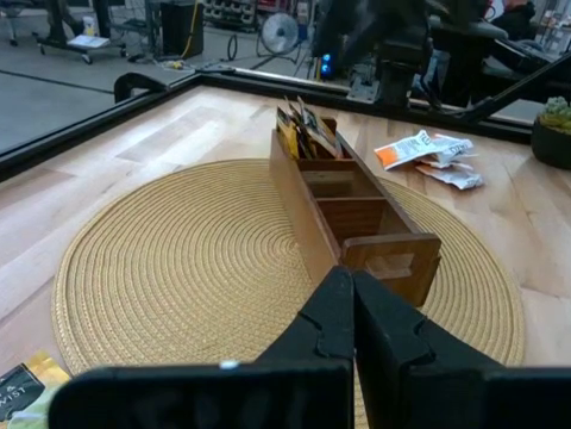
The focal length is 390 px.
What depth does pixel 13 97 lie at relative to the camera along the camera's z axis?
2.622 meters

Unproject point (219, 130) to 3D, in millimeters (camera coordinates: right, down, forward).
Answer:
(-92, -118, 555)

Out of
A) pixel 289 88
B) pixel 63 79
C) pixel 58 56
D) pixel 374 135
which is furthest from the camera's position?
pixel 58 56

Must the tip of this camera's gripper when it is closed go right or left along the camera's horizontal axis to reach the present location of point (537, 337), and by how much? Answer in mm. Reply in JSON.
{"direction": "right", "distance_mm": 166}

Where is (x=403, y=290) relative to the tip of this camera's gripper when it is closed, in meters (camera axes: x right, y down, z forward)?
(0.057, 0.029, 0.135)

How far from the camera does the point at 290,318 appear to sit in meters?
0.269

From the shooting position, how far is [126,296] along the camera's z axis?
279 millimetres

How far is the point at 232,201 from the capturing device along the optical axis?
1.302 ft

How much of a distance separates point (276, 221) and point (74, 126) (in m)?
0.289

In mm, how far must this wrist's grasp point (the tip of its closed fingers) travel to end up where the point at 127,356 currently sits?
184

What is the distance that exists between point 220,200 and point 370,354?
330 mm

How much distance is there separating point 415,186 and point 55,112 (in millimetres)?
2579

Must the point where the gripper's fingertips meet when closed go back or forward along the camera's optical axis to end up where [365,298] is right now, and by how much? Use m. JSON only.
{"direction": "back", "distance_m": 0.025}

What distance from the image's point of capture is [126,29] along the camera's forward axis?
3415 millimetres

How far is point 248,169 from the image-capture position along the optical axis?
459 mm

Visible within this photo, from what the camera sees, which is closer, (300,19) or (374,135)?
(374,135)

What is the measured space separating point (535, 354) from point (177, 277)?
0.265 metres

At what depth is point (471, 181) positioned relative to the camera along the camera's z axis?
470 mm

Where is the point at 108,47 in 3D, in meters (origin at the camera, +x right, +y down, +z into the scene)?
(-1.484, -1.413, 3.388)

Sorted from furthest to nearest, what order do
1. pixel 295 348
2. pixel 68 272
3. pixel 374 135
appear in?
pixel 374 135 > pixel 68 272 > pixel 295 348

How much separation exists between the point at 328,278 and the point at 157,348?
184mm

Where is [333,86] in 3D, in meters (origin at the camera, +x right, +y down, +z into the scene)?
(0.095, -0.250, 0.748)

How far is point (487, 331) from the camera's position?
26.8cm

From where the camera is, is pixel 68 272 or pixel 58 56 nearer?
pixel 68 272

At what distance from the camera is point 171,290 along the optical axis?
0.287 meters

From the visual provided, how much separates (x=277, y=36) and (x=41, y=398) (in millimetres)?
3753

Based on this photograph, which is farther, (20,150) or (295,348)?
(20,150)
